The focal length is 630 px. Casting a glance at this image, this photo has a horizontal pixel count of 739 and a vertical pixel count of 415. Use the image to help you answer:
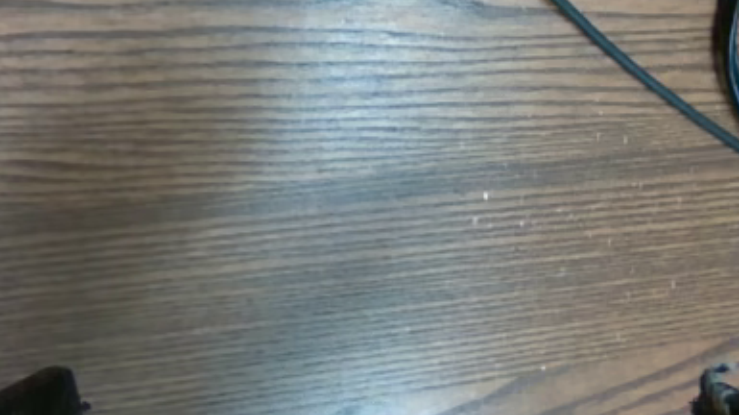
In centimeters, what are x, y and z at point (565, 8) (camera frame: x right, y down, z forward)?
(7.7, -7.8, 23.9)

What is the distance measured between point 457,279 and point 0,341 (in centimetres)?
17.0

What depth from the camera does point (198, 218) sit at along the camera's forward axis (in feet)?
0.758

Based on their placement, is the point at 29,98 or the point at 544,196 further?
the point at 544,196

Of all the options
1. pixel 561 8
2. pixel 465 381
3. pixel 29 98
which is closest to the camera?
pixel 29 98

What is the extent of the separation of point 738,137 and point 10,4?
28.9 centimetres

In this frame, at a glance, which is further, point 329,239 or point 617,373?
point 617,373

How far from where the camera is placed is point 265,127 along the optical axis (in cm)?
23.0

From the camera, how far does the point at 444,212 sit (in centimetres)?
24.7

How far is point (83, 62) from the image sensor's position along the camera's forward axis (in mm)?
215

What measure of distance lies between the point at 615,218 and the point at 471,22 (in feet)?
0.338

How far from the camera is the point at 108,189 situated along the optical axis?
0.224m

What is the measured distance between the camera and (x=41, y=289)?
22.6cm

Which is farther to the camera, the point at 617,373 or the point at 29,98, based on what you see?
the point at 617,373

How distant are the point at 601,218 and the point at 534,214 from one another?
3.1 centimetres

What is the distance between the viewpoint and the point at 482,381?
263mm

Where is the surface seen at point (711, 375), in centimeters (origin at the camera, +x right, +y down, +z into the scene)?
(15.9, 7.8, 28.4)

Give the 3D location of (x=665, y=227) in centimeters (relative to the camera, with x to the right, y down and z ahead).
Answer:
(12.9, 0.9, 26.6)

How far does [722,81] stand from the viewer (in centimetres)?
25.9

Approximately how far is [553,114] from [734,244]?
0.108 metres

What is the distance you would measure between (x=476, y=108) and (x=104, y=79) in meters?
0.136

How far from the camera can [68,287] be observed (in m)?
0.227

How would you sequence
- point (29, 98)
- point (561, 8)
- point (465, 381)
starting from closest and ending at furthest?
point (29, 98) → point (561, 8) → point (465, 381)
